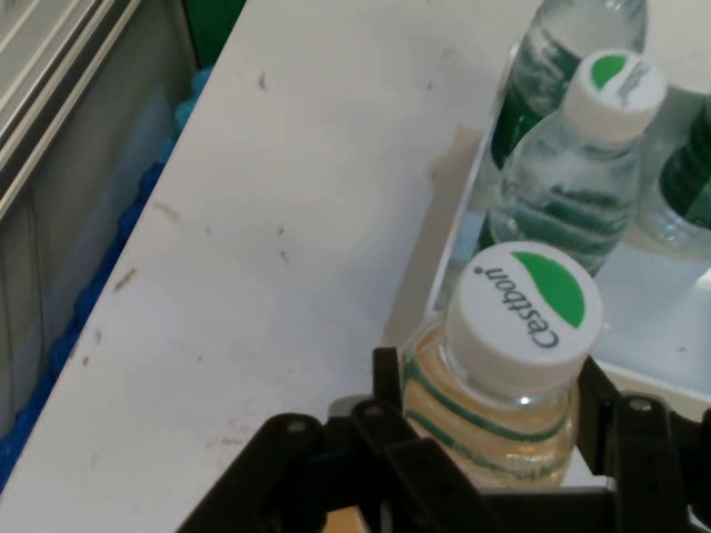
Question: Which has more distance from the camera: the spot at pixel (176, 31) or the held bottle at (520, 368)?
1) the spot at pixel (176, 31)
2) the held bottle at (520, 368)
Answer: 1)

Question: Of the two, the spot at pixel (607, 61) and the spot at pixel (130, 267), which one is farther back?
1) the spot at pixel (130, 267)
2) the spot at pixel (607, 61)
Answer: 1)

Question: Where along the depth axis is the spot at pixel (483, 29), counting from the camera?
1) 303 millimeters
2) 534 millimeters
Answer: 2)

